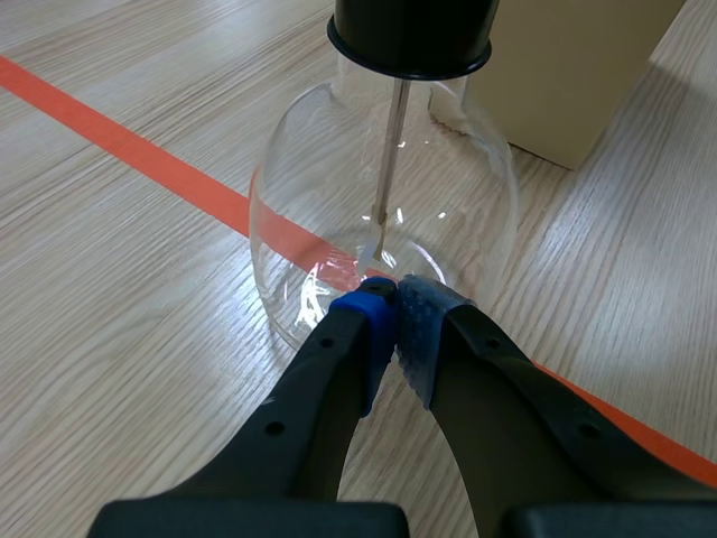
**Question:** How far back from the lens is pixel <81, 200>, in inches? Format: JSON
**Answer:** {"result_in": 8.7}

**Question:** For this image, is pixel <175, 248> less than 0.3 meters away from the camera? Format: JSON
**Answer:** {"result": true}

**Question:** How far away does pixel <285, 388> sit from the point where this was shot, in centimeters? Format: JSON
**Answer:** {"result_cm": 7.6}

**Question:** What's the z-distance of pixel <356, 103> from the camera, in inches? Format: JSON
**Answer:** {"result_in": 4.3}

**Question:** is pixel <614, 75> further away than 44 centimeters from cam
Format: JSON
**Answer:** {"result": false}

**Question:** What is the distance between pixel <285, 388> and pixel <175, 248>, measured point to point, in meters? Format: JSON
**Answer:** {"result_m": 0.155}

